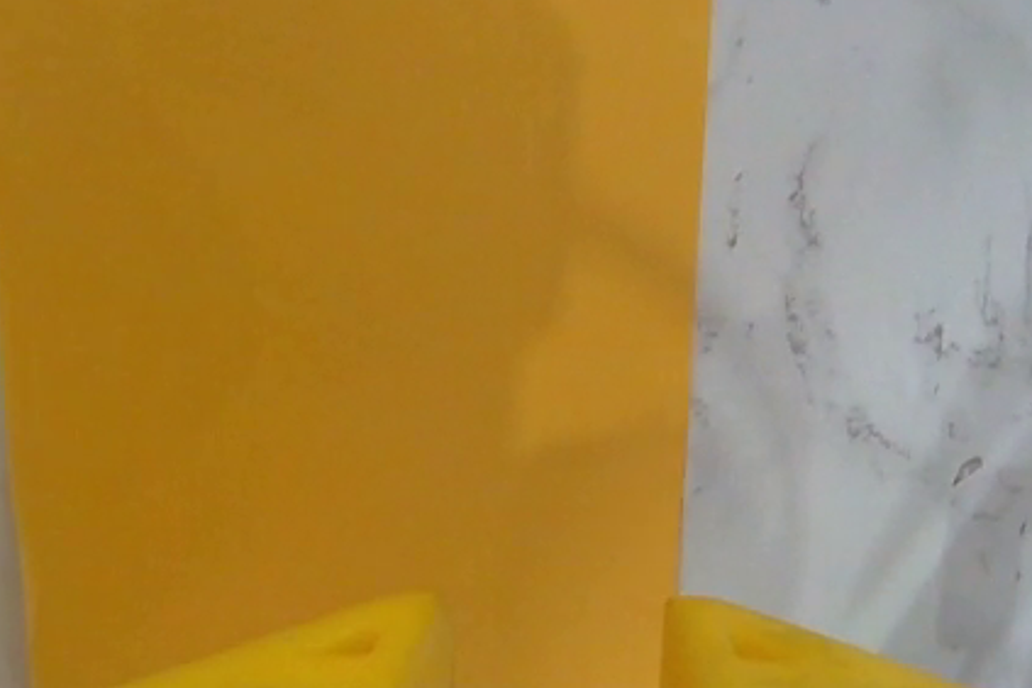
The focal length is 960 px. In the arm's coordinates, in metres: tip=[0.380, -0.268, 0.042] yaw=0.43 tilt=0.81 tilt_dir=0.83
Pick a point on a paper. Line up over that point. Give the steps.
Paper: pixel (342, 40)
Going straight down, the gripper lands at: (383, 546)
Gap right in the picture ≈ -0.002 m
Gap up in the picture ≈ 0.059 m
Picture right, in the arm's axes = (cos(yaw), sin(yaw)) = (cos(0.43), sin(0.43)) = (0.909, 0.417)
Picture up, in the arm's axes = (-sin(yaw), cos(yaw)) = (-0.417, 0.909)
Move = gap right × picture right + gap up × picture up = -0.002 × (0.909, 0.417) + 0.059 × (-0.417, 0.909) = (-0.026, 0.053) m
Target = tip + move = (0.380, -0.268) + (-0.026, 0.053) = (0.354, -0.215) m
Length of the move = √((-0.026)² + 0.053²) = 0.059 m
Lined up before moving (within 0.02 m)? 0.059 ≥ 0.02, so no
